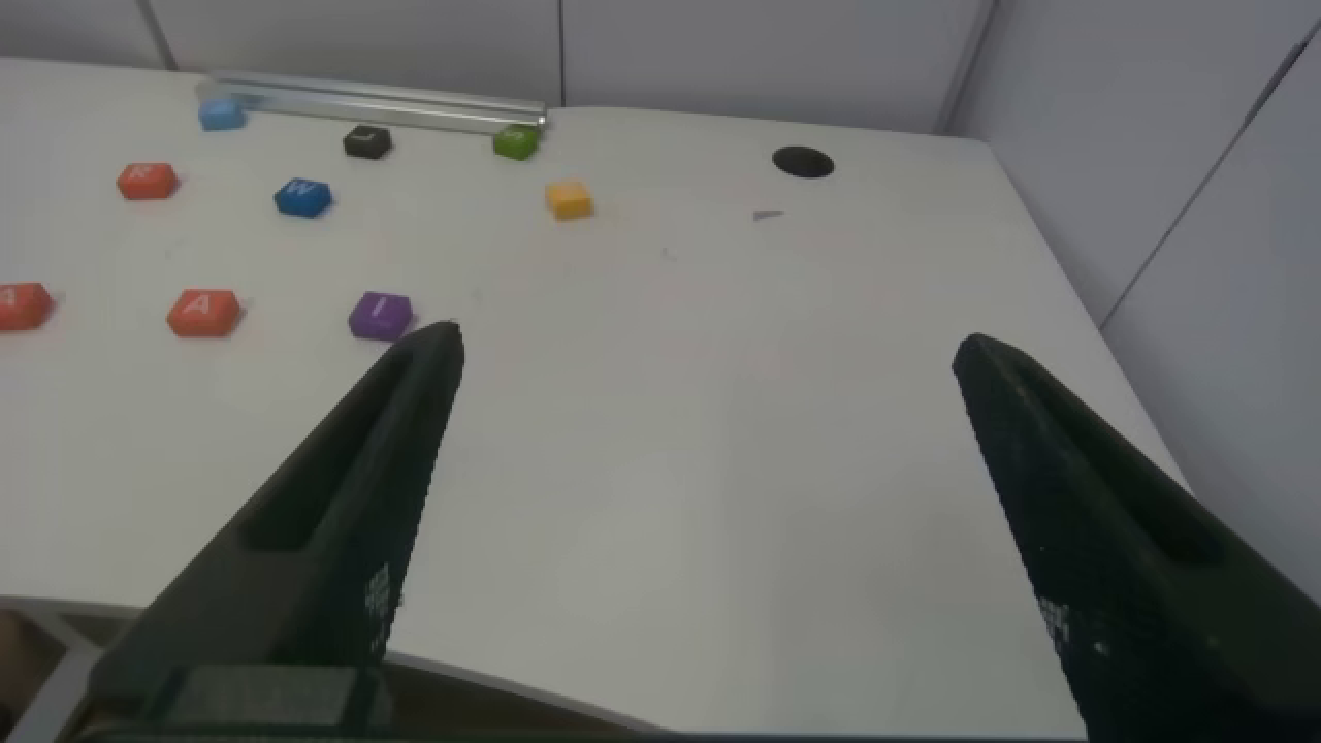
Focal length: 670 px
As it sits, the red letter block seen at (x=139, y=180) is 1.6cm tall.
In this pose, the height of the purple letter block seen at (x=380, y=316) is 1.5cm.
